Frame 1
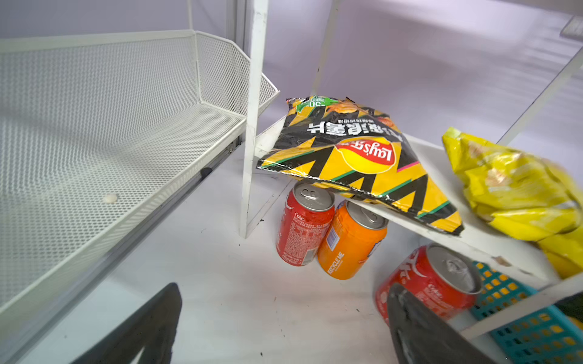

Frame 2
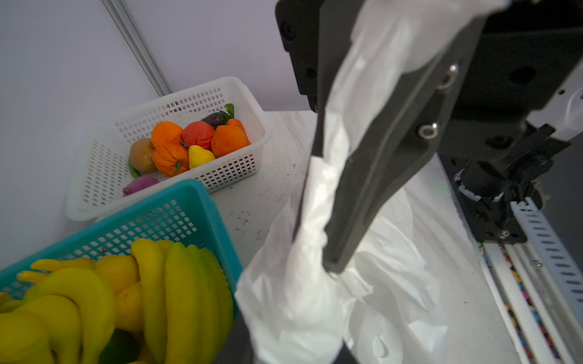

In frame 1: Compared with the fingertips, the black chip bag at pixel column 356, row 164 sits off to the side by 6.4 cm to the right.
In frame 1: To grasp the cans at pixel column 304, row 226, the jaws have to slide right.
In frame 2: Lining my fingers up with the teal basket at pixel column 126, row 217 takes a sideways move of 23.3 cm to the left.
